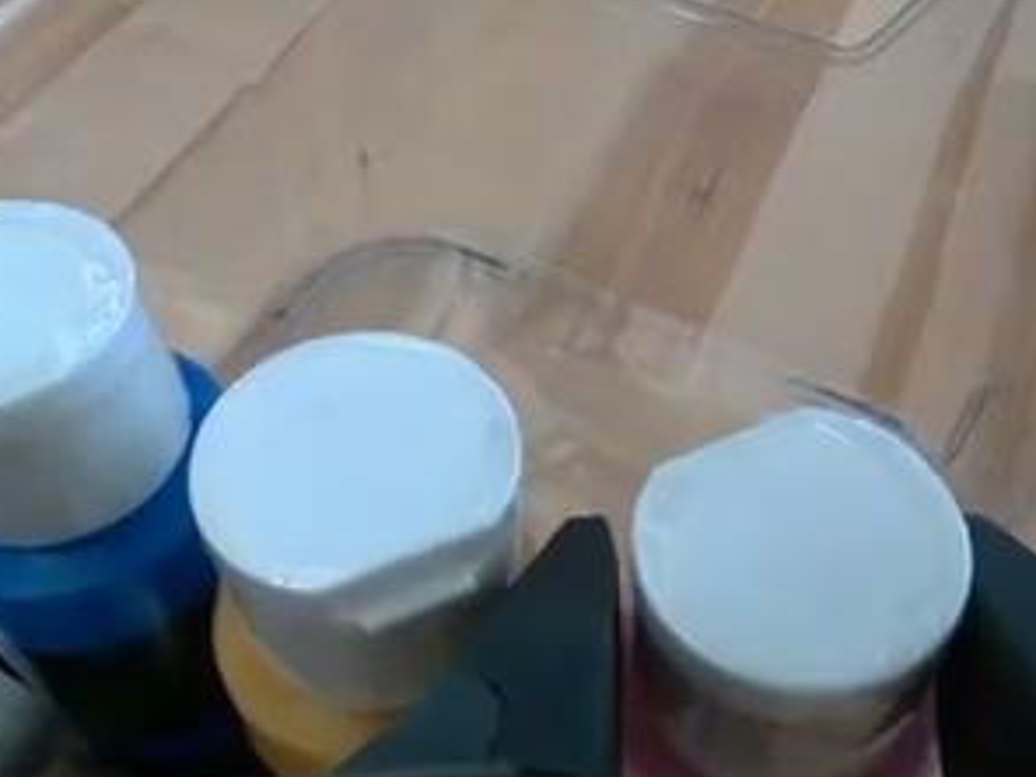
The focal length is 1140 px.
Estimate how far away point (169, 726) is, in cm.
14.5
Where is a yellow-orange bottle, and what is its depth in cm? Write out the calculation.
Position in the image: (341, 589)
Opposite edges: (223, 573), (520, 525)
Size in the image = √((520 - 223)² + (573 - 525)²) = 301 px
Actual size ≈ 2.5 cm
Depth = focal length × actual size / size in the image = 1140 × 2.5 / 301 = 9.5 cm
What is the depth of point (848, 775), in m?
0.092
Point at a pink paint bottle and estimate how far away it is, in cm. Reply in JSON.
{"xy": [785, 666], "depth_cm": 8.2}
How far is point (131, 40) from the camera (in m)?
0.296
